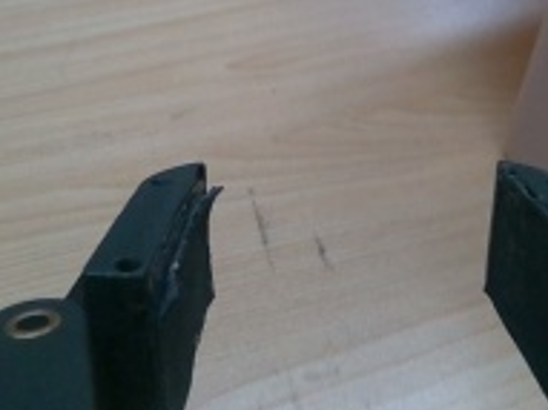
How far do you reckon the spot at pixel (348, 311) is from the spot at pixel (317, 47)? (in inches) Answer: Just about 5.9 in.
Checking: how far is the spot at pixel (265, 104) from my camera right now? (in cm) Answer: It's about 29.7 cm away.
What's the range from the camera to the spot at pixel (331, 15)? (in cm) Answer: 33.6 cm or so.
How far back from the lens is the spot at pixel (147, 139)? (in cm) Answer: The camera is 28.5 cm from the spot at pixel (147, 139).
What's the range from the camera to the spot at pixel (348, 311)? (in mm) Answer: Approximately 233 mm.
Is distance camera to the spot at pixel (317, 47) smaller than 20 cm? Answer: No.
